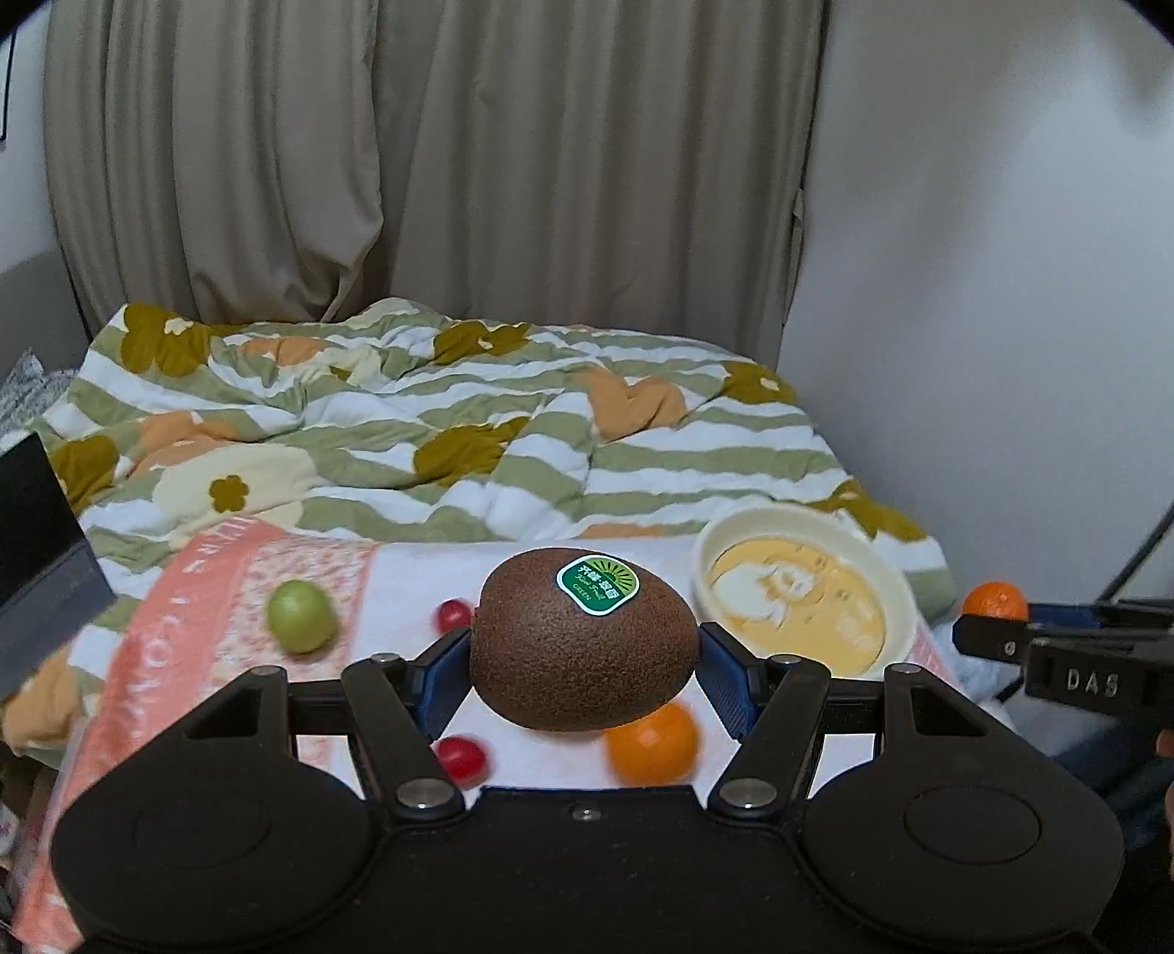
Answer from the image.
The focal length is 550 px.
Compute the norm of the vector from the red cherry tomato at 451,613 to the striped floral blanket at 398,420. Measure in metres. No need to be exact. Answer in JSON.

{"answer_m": 0.62}

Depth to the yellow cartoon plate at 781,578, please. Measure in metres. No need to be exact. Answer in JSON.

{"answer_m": 0.45}

